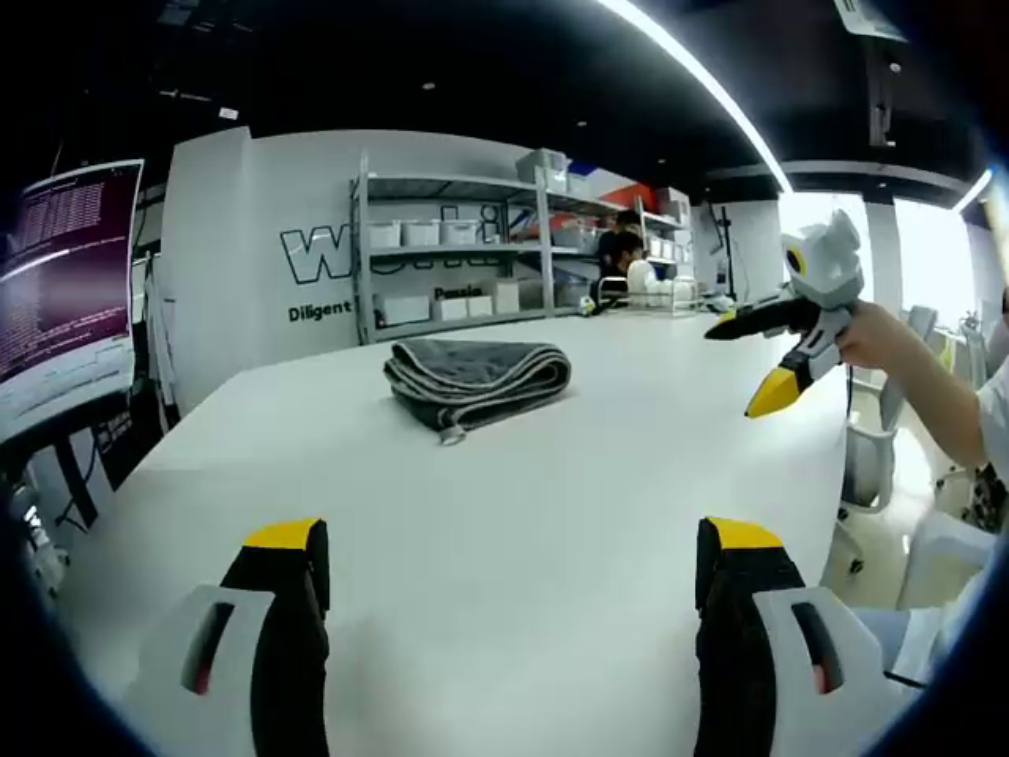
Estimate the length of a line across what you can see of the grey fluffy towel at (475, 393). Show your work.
True span ≈ 19.3 cm
Endpoints: (393, 390), (556, 396)
Span in pixels = sqrt((556 - 393)^2 + (396 - 390)^2) = 163 px
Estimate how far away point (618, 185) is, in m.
4.225
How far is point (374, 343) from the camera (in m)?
2.104
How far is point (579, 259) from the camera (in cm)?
361.2
